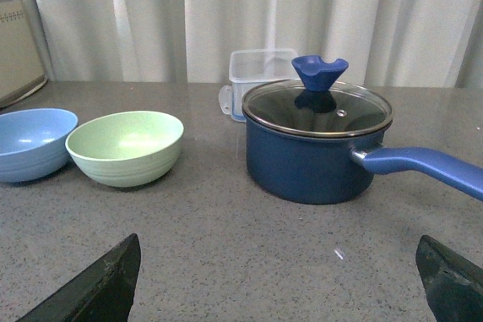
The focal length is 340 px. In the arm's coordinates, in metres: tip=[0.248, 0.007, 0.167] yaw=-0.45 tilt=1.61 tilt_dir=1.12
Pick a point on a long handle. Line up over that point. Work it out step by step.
Long handle: pixel (481, 184)
Spot straight below the gripper: below the image
Gap right in the image ≈ 0.159 m
Gap up in the image ≈ 0.124 m
Image right, in the arm's axes = (cos(yaw), sin(yaw)) = (cos(-0.45), sin(-0.45)) = (0.900, -0.435)
Image up, in the arm's axes = (-sin(yaw), cos(yaw)) = (0.435, 0.900)
Move = gap right * image right + gap up * image up = 0.159 * (0.900, -0.435) + 0.124 * (0.435, 0.900) = (0.197, 0.042) m
New position = tip + move = (0.248, 0.007) + (0.197, 0.042) = (0.445, 0.049) m
Distance to move = sqrt(0.197^2 + 0.042^2) = 0.201 m
Already lined up (within 0.02 m)? 0.201 >= 0.02, so no
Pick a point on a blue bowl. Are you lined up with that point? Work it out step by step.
Blue bowl: pixel (12, 159)
Spot straight below the gripper: below the image
Gap right in the image ≈ -0.258 m
Gap up in the image ≈ 0.240 m
Image right, in the arm's axes = (cos(yaw), sin(yaw)) = (cos(-0.45), sin(-0.45)) = (0.900, -0.435)
Image up, in the arm's axes = (-sin(yaw), cos(yaw)) = (0.435, 0.900)
Move = gap right * image right + gap up * image up = -0.258 * (0.900, -0.435) + 0.240 * (0.435, 0.900) = (-0.128, 0.328) m
New position = tip + move = (0.248, 0.007) + (-0.128, 0.328) = (0.120, 0.335) m
Distance to move = sqrt((-0.128)^2 + 0.328^2) = 0.352 m
Lined up (within 0.02 m)? 0.352 >= 0.02, so no
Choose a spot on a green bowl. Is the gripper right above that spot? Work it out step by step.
Green bowl: pixel (127, 149)
Spot straight below the gripper: below the image
Gap right in the image ≈ -0.168 m
Gap up in the image ≈ 0.330 m
Image right, in the arm's axes = (cos(yaw), sin(yaw)) = (cos(-0.45), sin(-0.45)) = (0.900, -0.435)
Image up, in the arm's axes = (-sin(yaw), cos(yaw)) = (0.435, 0.900)
Move = gap right * image right + gap up * image up = -0.168 * (0.900, -0.435) + 0.330 * (0.435, 0.900) = (-0.008, 0.370) m
New position = tip + move = (0.248, 0.007) + (-0.008, 0.370) = (0.240, 0.377) m
Distance to move = sqrt((-0.008)^2 + 0.370^2) = 0.370 m
Lined up (within 0.02 m)? 0.370 >= 0.02, so no
